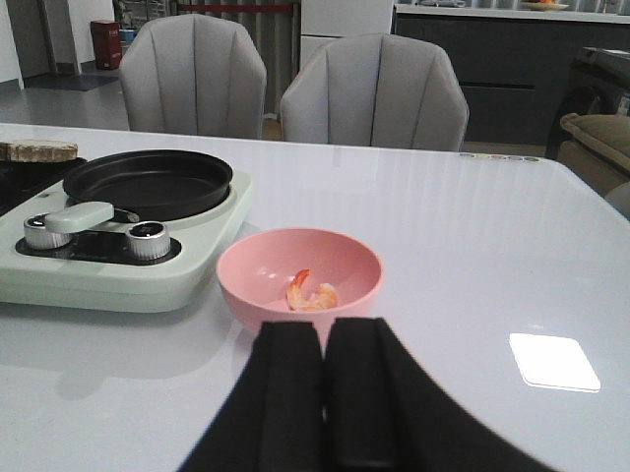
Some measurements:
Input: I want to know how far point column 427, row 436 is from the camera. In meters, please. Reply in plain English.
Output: Point column 427, row 436 has a depth from the camera of 0.071 meters.
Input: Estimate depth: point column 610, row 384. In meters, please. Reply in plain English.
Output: From the lens, point column 610, row 384 is about 0.363 meters away.
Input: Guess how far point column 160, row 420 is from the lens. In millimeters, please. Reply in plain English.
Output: Along the camera's viewing axis, point column 160, row 420 is 319 millimeters out.
